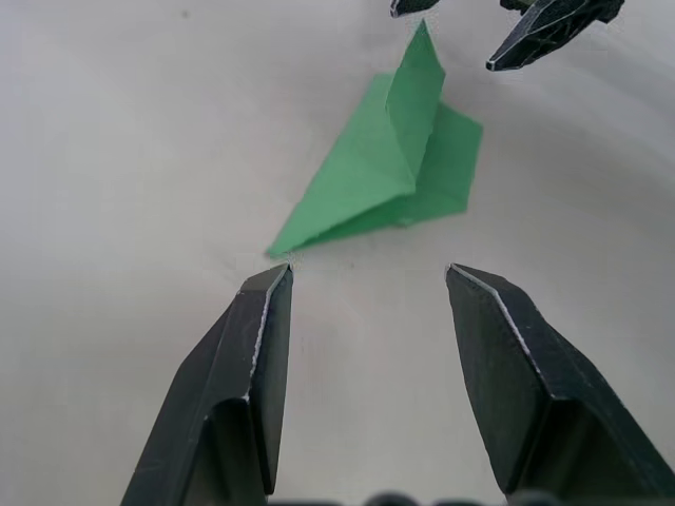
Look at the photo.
Input: How much distance lies between the spot at pixel x=509, y=471 and the spot at pixel x=370, y=239, point to point?
a. 61 mm
b. 91 mm
c. 206 mm
d. 137 mm
Output: d
Input: is the camera less than 50 mm away from the spot at pixel x=257, y=349
a. Yes
b. No
Output: b
Input: The spot at pixel x=370, y=239 is it farther from camera than the spot at pixel x=479, y=383?
a. Yes
b. No
Output: a
Input: Need the farther of the spot at pixel x=239, y=382 and the spot at pixel x=314, y=174 from the camera.
a. the spot at pixel x=314, y=174
b. the spot at pixel x=239, y=382
Output: a
Input: What is the Euclidean distance between the spot at pixel x=546, y=371 and the spot at pixel x=257, y=349?
a. 22 mm
b. 86 mm
c. 44 mm
Output: c
Input: Please report the distance between the lens and the spot at pixel x=509, y=471.
a. 68 mm
b. 122 mm
Output: a
Input: I want to know how far the spot at pixel x=546, y=371 is from the camera.
a. 261 mm
b. 61 mm
c. 126 mm
d. 30 mm
Output: b
